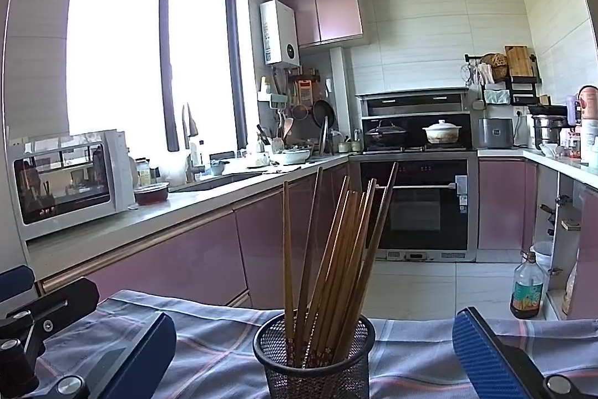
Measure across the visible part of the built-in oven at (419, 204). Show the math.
Real span ~ 77.7 cm
Edge pixels: (419, 153), (419, 261)
Apparent span = 261 - 153 = 108 px
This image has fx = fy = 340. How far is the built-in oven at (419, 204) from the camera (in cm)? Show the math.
Distance = focal length * real span / apparent span = 340 * 77.7 / 108 = 244.6 cm
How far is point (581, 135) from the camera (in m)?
1.289
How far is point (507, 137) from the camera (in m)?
2.036
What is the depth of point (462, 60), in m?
2.405
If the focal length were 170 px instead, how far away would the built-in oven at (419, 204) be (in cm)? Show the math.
Distance = focal length * real span / apparent span = 170 * 77.7 / 108 = 122.3 cm
